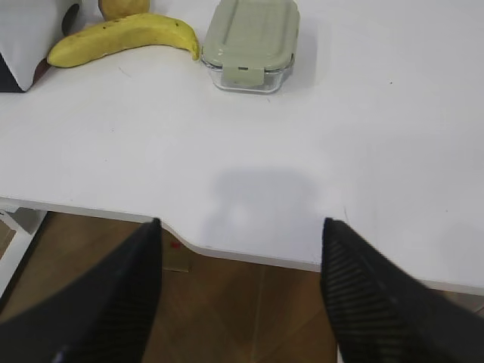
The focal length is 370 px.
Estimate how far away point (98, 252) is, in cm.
118.3
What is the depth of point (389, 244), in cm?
33.9
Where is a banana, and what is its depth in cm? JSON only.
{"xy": [134, 30], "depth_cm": 48.8}
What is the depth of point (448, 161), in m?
0.392
